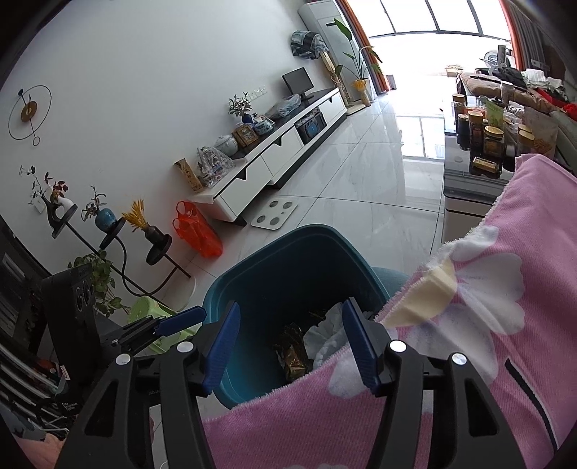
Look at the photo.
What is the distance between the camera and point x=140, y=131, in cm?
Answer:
About 99.7 cm from the camera.
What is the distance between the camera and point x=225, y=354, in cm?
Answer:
About 9.2 cm from the camera.
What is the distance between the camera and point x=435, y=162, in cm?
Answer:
About 112.3 cm from the camera.
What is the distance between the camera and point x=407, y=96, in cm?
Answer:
About 197.4 cm from the camera.
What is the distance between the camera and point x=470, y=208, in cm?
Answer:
About 47.2 cm from the camera.
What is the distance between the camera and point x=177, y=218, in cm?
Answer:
About 122.5 cm from the camera.
